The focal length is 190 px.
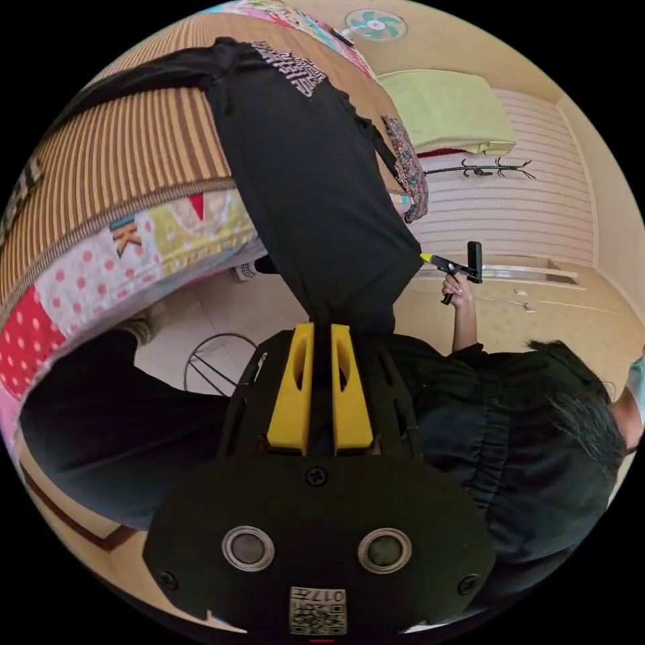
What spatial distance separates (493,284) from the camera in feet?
3.953

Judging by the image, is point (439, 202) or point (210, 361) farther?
point (439, 202)

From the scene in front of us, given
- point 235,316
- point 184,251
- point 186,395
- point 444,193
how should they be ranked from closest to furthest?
point 184,251 < point 186,395 < point 235,316 < point 444,193

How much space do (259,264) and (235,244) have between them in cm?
59.7

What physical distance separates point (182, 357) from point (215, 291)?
1.095 ft

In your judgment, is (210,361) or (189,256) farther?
(210,361)

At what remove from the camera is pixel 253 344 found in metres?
0.970

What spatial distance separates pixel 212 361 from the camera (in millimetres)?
802

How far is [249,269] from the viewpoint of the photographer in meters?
0.764

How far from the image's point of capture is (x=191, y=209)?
137 mm

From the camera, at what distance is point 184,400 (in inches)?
9.14

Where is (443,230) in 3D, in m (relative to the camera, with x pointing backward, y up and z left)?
(-1.979, 1.278, -1.510)

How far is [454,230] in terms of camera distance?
1.899 m

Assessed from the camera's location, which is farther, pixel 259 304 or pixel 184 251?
pixel 259 304

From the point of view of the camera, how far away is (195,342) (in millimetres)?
728

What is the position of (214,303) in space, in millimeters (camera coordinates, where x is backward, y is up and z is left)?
(-775, 117, 513)

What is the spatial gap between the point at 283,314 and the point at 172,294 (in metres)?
0.621

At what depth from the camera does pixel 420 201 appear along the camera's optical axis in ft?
2.687

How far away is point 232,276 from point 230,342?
0.324 m

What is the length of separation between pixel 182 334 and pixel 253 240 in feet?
2.300

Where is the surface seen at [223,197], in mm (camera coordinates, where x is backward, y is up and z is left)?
(-159, 144, 113)

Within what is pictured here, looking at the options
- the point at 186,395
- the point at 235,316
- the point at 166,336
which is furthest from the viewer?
the point at 235,316

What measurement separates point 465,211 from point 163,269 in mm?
2799
